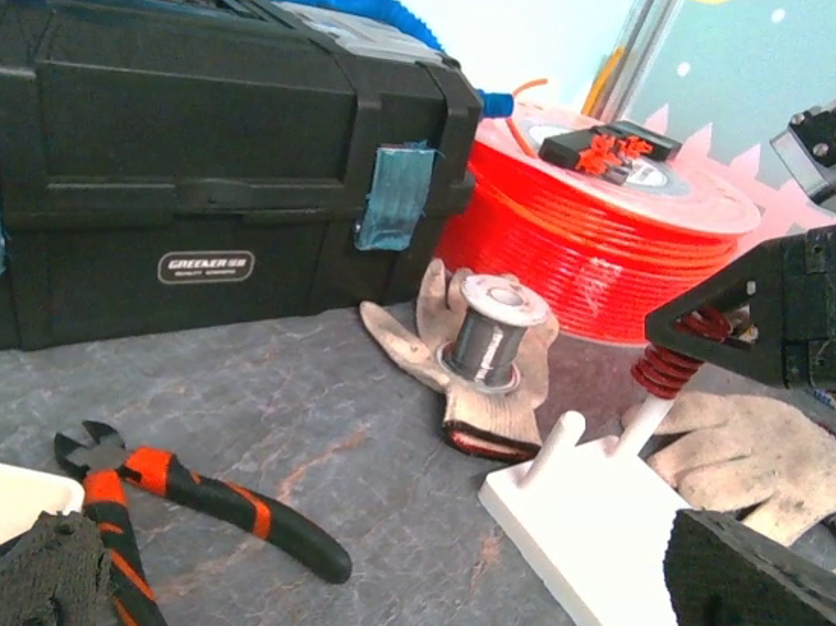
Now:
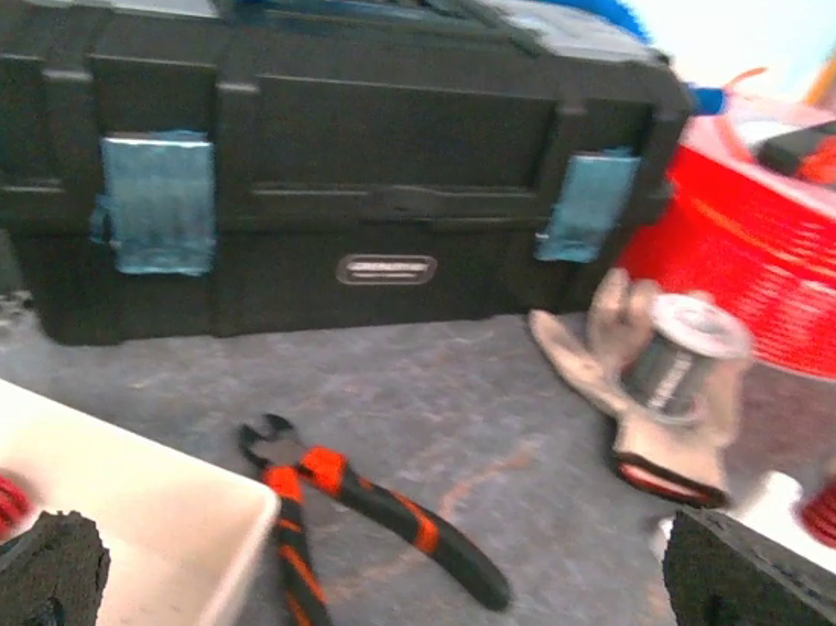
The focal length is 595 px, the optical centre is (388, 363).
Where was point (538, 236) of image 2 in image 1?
[356, 226]
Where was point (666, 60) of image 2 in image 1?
[456, 63]
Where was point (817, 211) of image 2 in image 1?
[594, 197]
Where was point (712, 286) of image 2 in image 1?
[519, 270]
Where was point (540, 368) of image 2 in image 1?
[371, 355]
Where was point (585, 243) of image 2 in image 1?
[399, 232]
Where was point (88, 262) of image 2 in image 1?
out of view
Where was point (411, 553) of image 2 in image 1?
[248, 541]
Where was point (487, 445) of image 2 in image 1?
[322, 430]
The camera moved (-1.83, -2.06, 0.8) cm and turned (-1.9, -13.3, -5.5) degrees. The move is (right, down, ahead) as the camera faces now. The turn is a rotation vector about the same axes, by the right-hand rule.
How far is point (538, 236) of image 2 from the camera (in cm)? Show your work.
In image 1: (356, 226)
Lens distortion: small
Without the rotation = (356, 226) rotated by (1.9, 13.3, 5.5) degrees = (510, 207)
Parallax in y = 207 − 236 = -29 px
Pixels from centre = 207 − 363 = -156 px
Depth = (focal length × move down − pixels from centre × move ahead) / parallax = (595 × (-2.06) − (-156) × 0.8) / (-29) = (-1225.7 − (-124.8)) / (-29) = -1100.9 / (-29) = 38.0 cm
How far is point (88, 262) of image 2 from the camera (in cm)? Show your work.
In image 1: out of view, so can't triangulate
Depth by eye ≈ 30.0 cm
